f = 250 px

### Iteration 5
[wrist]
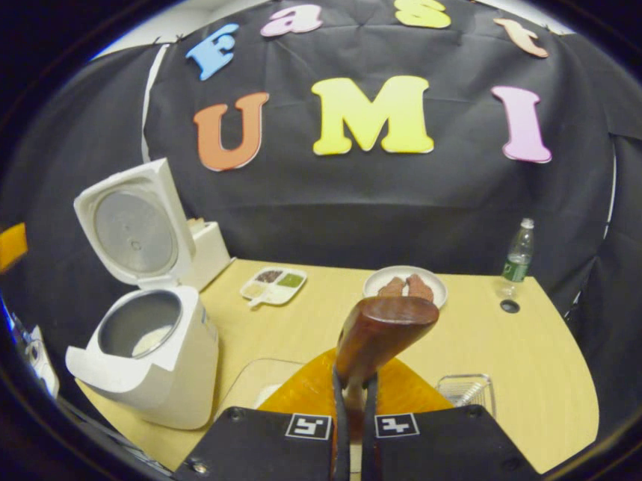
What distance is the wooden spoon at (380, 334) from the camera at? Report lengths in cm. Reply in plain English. From the lens, the wooden spoon at (380, 334) is about 7.2 centimeters away.
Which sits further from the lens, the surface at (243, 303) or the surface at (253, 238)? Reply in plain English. When the surface at (253, 238) and the surface at (243, 303) are compared by camera distance, the farther is the surface at (253, 238).
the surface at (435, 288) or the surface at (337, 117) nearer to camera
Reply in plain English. In this photo, of the surface at (435, 288) and the surface at (337, 117), the one closer to the camera is the surface at (435, 288).
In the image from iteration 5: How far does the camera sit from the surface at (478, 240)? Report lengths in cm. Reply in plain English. The surface at (478, 240) has a depth from the camera of 60.8 centimeters.

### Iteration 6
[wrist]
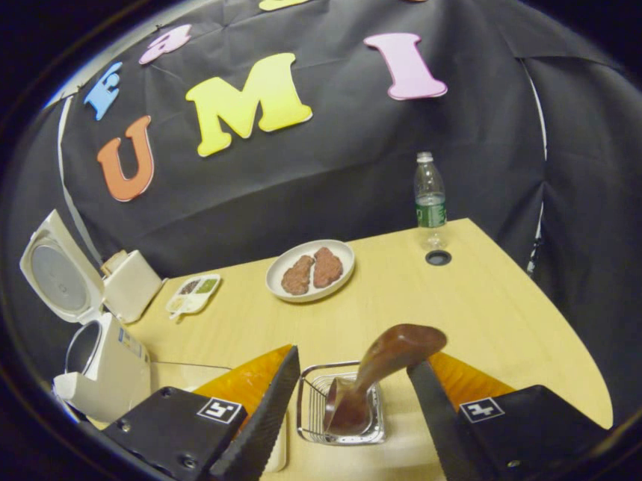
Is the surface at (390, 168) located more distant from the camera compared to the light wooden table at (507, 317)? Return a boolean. True

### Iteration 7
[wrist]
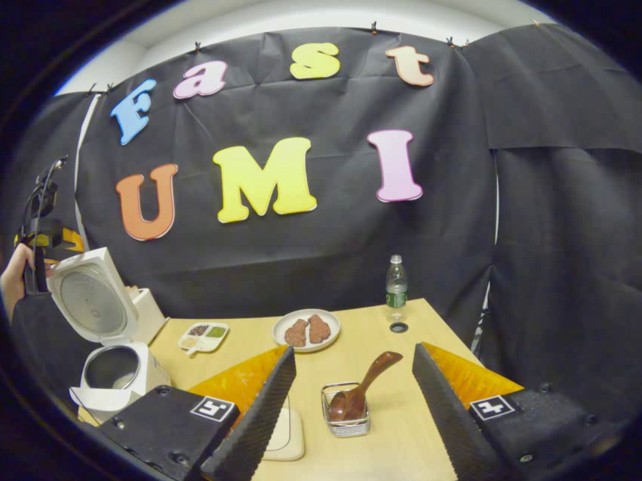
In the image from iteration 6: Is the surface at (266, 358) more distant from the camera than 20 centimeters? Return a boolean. False
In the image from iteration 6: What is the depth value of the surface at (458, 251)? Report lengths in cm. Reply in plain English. As far as I can tell, the surface at (458, 251) is 41.7 centimeters from the camera.
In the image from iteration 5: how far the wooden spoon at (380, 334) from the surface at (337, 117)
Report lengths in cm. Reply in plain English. From the wooden spoon at (380, 334) to the surface at (337, 117) it is 71.9 centimeters.
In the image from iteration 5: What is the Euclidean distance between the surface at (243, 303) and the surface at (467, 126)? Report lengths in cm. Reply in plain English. Straight-line distance, the surface at (243, 303) to the surface at (467, 126): 82.8 centimeters.
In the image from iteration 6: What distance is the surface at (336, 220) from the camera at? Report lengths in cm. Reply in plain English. From where the picture was taken, the surface at (336, 220) is about 66.4 centimeters away.
